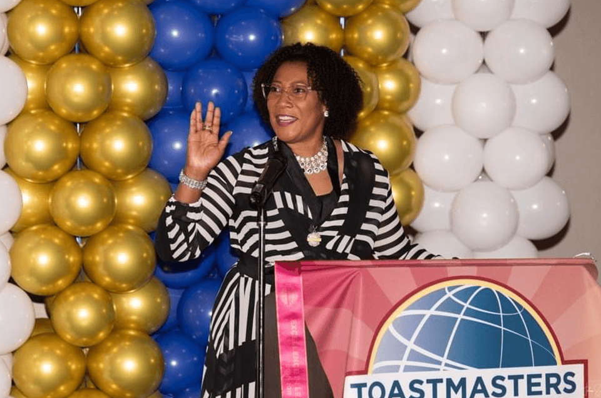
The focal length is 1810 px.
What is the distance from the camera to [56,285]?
6.99 meters

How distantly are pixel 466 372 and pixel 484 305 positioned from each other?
187 millimetres

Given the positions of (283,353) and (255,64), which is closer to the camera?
(283,353)

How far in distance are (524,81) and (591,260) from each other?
344 cm

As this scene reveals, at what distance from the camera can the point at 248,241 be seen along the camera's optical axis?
18.8 feet

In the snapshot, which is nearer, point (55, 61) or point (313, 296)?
point (313, 296)

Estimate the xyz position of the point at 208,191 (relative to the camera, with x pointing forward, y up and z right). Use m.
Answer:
(5.73, 0.02, -0.29)

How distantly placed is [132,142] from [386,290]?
282cm

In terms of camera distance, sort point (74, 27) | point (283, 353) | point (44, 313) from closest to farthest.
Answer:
point (283, 353), point (74, 27), point (44, 313)

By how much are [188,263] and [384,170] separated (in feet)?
5.48

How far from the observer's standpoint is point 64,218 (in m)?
6.96

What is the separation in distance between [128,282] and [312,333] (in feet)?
9.48

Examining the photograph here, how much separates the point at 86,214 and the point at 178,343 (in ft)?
3.09

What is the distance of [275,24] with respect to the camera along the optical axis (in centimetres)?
759

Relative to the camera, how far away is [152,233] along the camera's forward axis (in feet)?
24.9

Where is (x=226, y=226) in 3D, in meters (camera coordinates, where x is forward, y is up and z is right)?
(7.64, -0.12, -0.31)

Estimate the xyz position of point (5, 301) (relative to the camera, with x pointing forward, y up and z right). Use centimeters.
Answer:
(681, -38, -111)

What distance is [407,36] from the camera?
26.6ft

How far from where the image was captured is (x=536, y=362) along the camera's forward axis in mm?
4598

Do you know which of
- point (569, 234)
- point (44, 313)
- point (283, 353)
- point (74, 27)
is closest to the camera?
point (283, 353)

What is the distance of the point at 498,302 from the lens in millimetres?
4583

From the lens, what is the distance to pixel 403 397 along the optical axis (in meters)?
4.36

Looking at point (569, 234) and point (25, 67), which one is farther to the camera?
point (569, 234)
